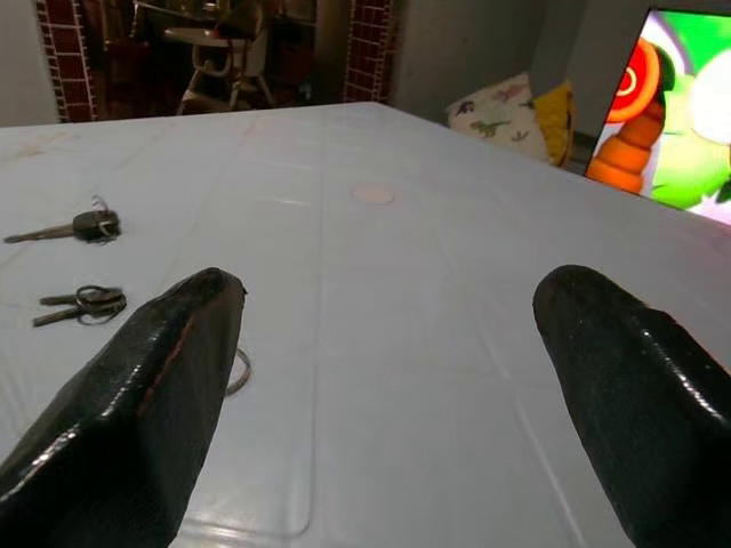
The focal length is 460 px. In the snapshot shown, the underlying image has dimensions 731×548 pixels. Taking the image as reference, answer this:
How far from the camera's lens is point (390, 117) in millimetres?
923

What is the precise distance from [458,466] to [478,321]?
0.423 feet

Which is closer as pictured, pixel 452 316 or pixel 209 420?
pixel 209 420

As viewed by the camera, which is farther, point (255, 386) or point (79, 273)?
point (79, 273)

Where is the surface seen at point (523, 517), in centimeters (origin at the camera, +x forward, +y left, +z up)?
(20.5, -7.0, -11.2)

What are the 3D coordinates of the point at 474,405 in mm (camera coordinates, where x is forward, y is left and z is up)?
(261, -61, -80)

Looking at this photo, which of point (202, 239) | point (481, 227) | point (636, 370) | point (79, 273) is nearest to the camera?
point (636, 370)

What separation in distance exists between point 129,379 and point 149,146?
0.584 meters

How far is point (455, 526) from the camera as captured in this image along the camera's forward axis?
197 mm

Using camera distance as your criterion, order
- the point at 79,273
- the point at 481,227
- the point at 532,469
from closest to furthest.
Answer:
1. the point at 532,469
2. the point at 79,273
3. the point at 481,227

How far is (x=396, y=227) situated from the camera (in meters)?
0.458

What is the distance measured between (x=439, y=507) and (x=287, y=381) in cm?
10.1

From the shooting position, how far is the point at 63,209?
0.398 meters

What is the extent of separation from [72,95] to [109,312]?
3.102 feet

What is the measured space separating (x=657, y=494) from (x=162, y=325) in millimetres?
76

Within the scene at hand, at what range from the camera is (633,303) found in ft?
0.260

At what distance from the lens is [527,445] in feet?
0.790

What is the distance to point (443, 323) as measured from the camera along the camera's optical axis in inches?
12.88

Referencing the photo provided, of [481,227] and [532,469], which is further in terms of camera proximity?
[481,227]

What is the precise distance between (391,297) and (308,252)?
85 millimetres

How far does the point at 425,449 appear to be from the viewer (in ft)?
0.754

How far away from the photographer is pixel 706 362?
0.211ft

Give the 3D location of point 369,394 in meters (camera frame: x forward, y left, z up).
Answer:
(0.257, -0.002, -0.072)
